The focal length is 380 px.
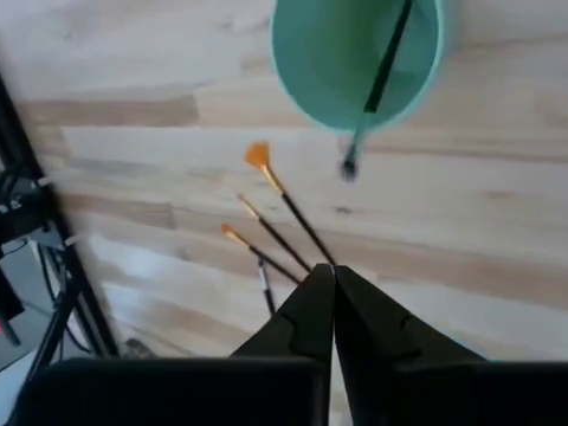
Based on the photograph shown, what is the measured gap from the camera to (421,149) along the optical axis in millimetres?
277

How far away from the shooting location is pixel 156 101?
1.339ft

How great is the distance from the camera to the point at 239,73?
336 mm

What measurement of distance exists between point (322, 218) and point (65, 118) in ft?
1.266

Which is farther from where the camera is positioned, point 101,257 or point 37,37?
point 101,257

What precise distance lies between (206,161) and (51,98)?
0.270 metres

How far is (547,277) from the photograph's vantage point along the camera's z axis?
0.264 metres

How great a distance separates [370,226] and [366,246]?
21 millimetres

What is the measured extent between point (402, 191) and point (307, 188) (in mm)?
88

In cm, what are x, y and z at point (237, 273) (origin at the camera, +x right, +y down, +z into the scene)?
(-5.5, 7.2, 45.7)

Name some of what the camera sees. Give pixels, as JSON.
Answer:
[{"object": "thin dark paintbrush", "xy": [378, 82]}]

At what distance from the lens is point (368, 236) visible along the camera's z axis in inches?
13.11

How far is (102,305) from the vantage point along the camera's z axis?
0.718m

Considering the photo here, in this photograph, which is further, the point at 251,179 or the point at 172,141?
the point at 172,141

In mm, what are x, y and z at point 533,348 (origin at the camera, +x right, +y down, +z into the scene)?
(195, 106, 291)

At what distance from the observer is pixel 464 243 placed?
288 millimetres

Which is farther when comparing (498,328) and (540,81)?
(498,328)

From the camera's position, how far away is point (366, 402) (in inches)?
2.86
